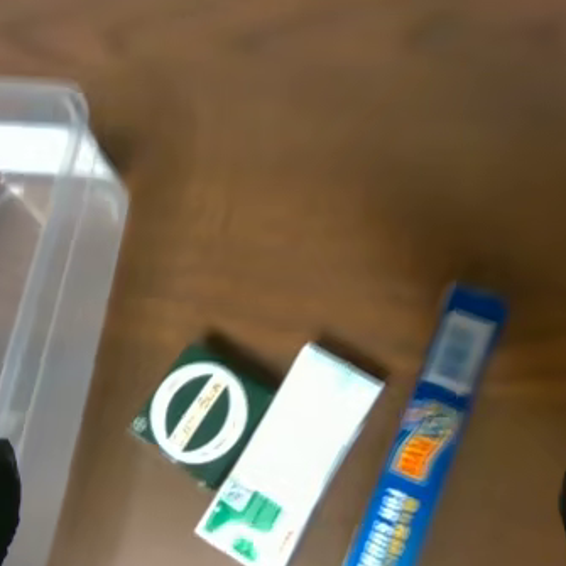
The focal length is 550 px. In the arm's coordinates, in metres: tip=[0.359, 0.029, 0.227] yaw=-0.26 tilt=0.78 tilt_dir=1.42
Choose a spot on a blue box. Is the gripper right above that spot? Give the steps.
Blue box: at (382, 558)
Going straight down, the gripper lands at: (337, 485)
Gap right in the image: about 0.021 m
Gap up in the image: about -0.027 m
Image right, in the arm's axes = (cos(yaw), sin(yaw)) = (cos(-0.26), sin(-0.26)) = (0.966, -0.257)
Image up, in the arm's axes = (-sin(yaw), cos(yaw)) = (0.257, 0.966)
Move = gap right * image right + gap up * image up = 0.021 * (0.966, -0.257) + (-0.027) * (0.257, 0.966) = (0.013, -0.031) m
Target = tip + move = (0.359, 0.029) + (0.013, -0.031) = (0.372, -0.002) m
Distance to move = sqrt(0.013^2 + (-0.031)^2) = 0.034 m
Lined up (within 0.02 m)? 0.034 >= 0.02, so no
